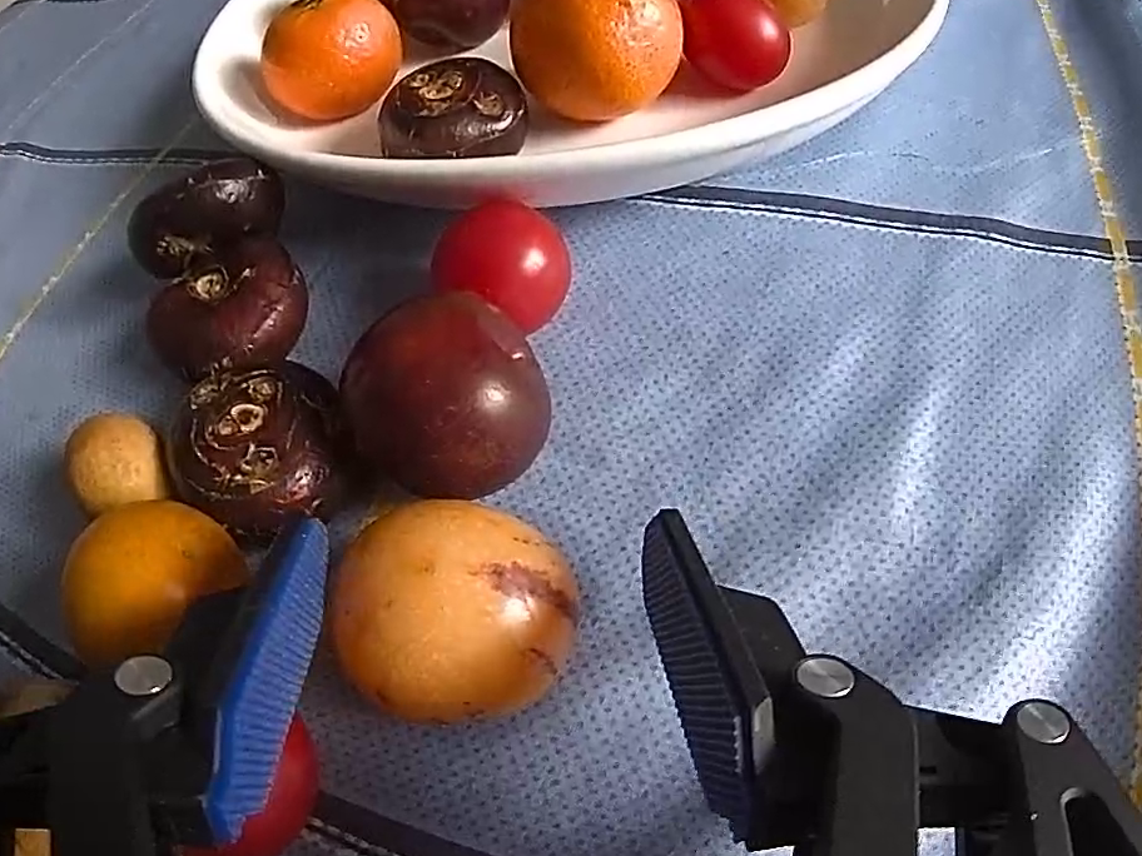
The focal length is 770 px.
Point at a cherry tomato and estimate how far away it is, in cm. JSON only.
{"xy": [500, 252], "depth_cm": 16.0}
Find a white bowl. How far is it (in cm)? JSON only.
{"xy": [654, 160], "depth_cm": 15.3}
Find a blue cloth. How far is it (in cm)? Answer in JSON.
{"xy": [1078, 376], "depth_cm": 13.3}
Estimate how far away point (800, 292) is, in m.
0.167
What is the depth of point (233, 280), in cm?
17.9
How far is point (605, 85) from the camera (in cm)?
18.4
